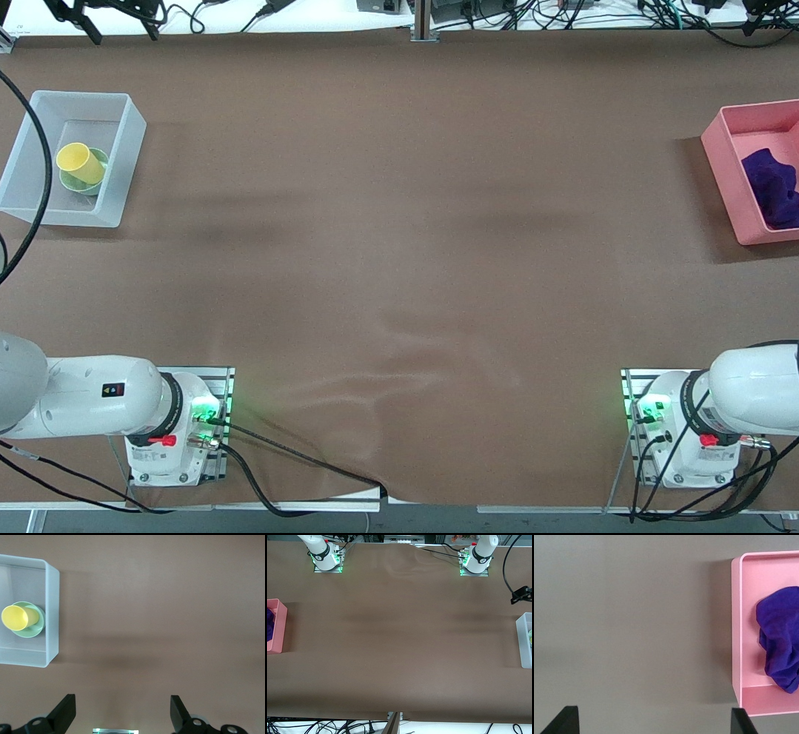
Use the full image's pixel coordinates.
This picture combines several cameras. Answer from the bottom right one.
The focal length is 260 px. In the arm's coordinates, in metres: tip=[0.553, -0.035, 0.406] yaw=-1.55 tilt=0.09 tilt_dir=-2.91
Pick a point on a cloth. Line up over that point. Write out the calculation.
Cloth: at (785, 635)
Going straight down, the gripper lands at: (664, 608)
Error right in the image: about 0.245 m
Error up in the image: about -0.051 m
Image right, in the arm's axes = (cos(yaw), sin(yaw)) = (cos(-1.55), sin(-1.55)) = (0.021, -1.000)
Image up, in the arm's axes = (-sin(yaw), cos(yaw)) = (1.000, 0.021)
Move = error right * image right + error up * image up = 0.245 * (0.021, -1.000) + (-0.051) * (1.000, 0.021) = (-0.046, -0.246) m
New position = tip + move = (0.553, -0.035) + (-0.046, -0.246) = (0.507, -0.281) m
Distance to move = sqrt((-0.046)^2 + (-0.246)^2) = 0.250 m
Lined up to begin with (within 0.02 m)? 0.250 >= 0.02, so no
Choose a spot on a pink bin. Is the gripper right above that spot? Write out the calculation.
Pink bin: at (737, 631)
Going straight down, the gripper lands at: (664, 608)
Error right in the image: about 0.146 m
Error up in the image: about -0.042 m
Image right, in the arm's axes = (cos(yaw), sin(yaw)) = (cos(-1.55), sin(-1.55)) = (0.021, -1.000)
Image up, in the arm's axes = (-sin(yaw), cos(yaw)) = (1.000, 0.021)
Move = error right * image right + error up * image up = 0.146 * (0.021, -1.000) + (-0.042) * (1.000, 0.021) = (-0.039, -0.147) m
New position = tip + move = (0.553, -0.035) + (-0.039, -0.147) = (0.514, -0.182) m
Distance to move = sqrt((-0.039)^2 + (-0.147)^2) = 0.152 m
Lined up (within 0.02 m)? 0.152 >= 0.02, so no
